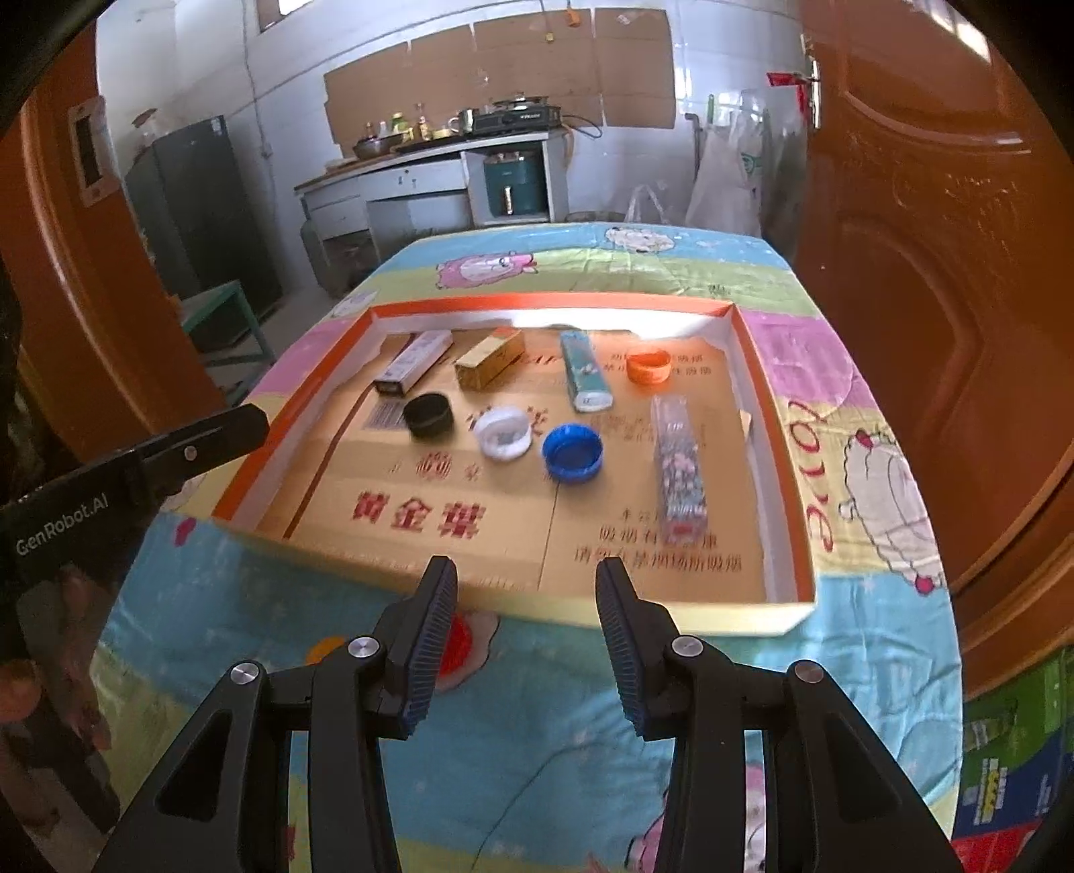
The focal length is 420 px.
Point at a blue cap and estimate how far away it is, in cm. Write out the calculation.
Location: (572, 450)
Edge pixels: (542, 452), (602, 452)
Apparent size = 602 - 542 = 60 px
Real size ≈ 3.0 cm
Distance from the camera = focal length · real size / apparent size = 420 · 3.0 / 60 = 21.0 cm
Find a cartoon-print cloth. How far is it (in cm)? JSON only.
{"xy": [527, 768], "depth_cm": 12.4}
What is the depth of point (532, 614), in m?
0.159
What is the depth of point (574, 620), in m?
0.157
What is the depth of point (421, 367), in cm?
28.4
